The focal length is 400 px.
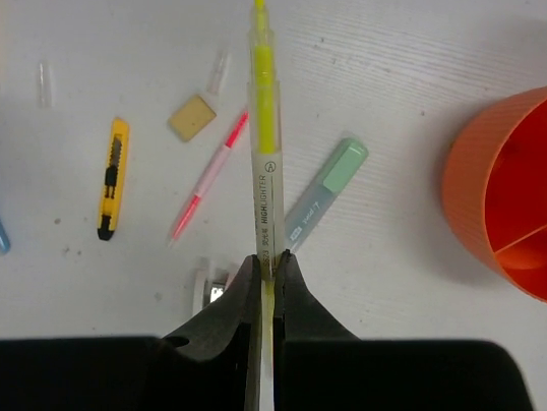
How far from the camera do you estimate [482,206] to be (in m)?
0.249

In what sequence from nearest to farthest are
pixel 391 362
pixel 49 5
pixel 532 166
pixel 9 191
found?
pixel 391 362
pixel 532 166
pixel 49 5
pixel 9 191

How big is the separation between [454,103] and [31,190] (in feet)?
1.200

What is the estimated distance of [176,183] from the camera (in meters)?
0.345

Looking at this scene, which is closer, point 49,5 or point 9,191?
point 49,5

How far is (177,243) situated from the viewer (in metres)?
0.355

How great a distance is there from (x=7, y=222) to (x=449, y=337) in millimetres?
411

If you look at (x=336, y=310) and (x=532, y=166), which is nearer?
(x=532, y=166)

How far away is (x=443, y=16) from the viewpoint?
31.5 cm

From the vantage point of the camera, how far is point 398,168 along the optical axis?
1.111 feet

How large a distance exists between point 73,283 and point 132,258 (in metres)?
0.060

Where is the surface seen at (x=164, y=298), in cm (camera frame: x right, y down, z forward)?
(-9.8, 8.4, 36.4)

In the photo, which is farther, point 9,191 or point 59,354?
point 9,191

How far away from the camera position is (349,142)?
0.326 m

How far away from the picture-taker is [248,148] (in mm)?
338

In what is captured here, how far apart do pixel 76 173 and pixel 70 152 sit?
0.018 meters

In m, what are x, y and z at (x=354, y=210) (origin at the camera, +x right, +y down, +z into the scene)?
(0.070, 0.004, 0.346)

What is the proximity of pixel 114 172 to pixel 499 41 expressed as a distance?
333 mm

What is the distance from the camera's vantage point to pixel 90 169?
0.344 m

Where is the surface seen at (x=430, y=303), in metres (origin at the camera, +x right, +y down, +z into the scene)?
(0.144, 0.090, 0.361)

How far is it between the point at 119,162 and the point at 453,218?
0.890 ft

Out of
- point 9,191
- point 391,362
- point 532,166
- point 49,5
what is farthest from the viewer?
point 9,191

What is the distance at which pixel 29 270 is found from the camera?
1.187 ft
